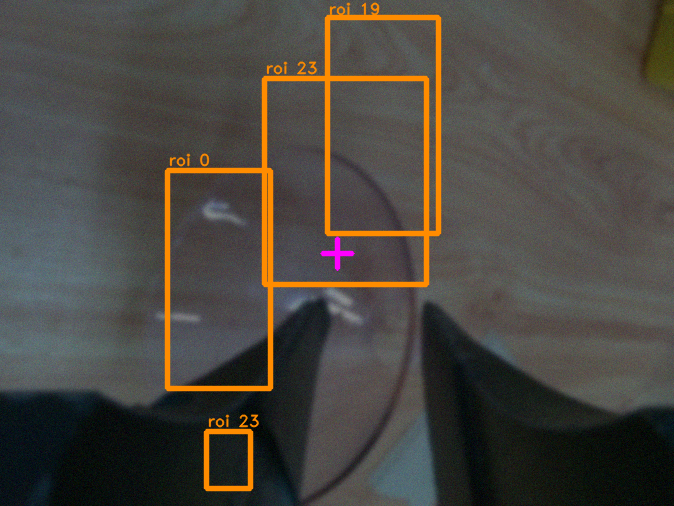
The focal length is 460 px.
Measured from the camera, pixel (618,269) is 12 inches away.
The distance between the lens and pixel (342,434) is 9 inches.
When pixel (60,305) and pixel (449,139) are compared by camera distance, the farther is pixel (449,139).
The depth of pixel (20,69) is 6 inches.
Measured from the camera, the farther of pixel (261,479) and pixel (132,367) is pixel (132,367).
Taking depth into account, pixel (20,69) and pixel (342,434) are 8 inches apart.
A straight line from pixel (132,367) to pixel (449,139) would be 7 inches long.
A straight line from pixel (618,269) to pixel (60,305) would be 13 inches long.
